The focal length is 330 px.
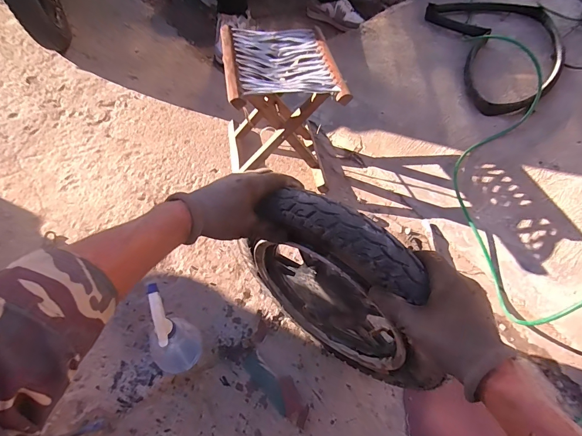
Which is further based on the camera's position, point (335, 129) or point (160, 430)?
point (335, 129)

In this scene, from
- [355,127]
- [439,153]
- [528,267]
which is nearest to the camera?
[528,267]

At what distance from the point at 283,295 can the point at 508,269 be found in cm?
54.1

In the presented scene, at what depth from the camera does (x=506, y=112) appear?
37.22 inches

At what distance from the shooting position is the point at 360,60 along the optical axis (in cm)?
111.4

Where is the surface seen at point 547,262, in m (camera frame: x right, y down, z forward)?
(0.588, 0.102, 0.757)

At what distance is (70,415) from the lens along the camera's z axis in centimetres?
55.3

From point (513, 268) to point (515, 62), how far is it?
69.4 cm

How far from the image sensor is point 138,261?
1.076ft

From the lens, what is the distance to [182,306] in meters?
0.682

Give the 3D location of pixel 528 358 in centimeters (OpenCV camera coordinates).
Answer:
(48.9, 28.9, 67.8)

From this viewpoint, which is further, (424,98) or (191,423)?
(424,98)

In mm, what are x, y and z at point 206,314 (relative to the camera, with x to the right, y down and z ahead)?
(-173, 197, 674)

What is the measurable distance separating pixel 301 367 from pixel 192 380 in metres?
0.201

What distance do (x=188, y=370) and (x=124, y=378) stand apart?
0.109 metres

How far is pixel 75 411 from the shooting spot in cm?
55.8

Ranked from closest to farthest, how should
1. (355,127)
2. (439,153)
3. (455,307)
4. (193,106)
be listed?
(455,307) → (439,153) → (355,127) → (193,106)

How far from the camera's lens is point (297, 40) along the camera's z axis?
78.5 centimetres

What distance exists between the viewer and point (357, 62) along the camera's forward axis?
1107 millimetres

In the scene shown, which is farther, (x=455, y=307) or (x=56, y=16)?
(x=56, y=16)

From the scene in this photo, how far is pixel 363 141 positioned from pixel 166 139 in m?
0.576

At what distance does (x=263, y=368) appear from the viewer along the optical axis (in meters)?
0.620

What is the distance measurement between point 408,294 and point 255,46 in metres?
0.653
